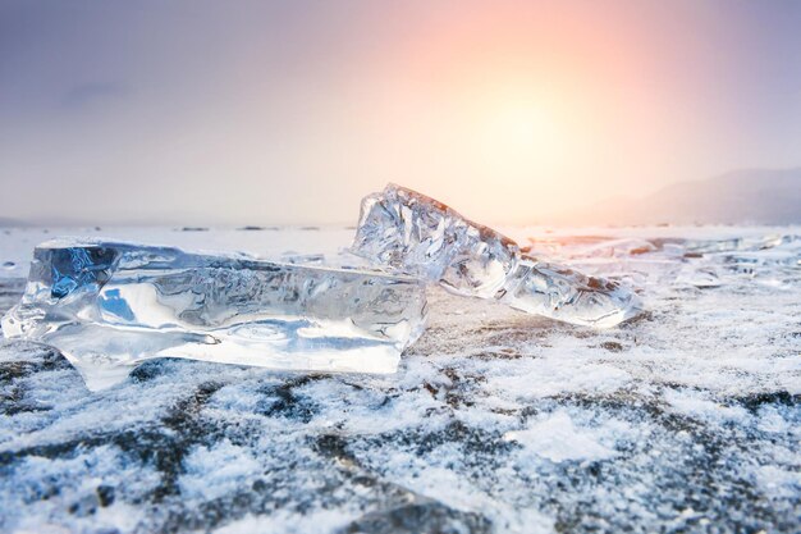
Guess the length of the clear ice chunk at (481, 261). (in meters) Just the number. 0.350
